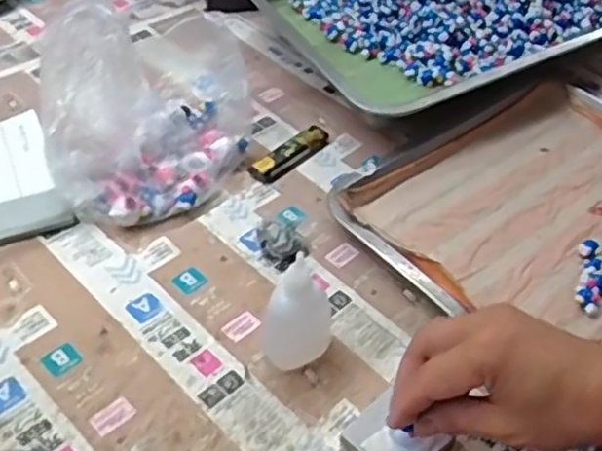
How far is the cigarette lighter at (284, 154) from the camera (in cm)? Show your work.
Opposite edges: (253, 177), (326, 131)
Real size ~ 7.4 cm
Size in pixels = sqrt((326 - 253)**2 + (177 - 131)**2) = 86 px
Focal length ~ 700 px
Depth = focal length * real size / size in pixels = 700 * 7.4 / 86 = 60.2 cm
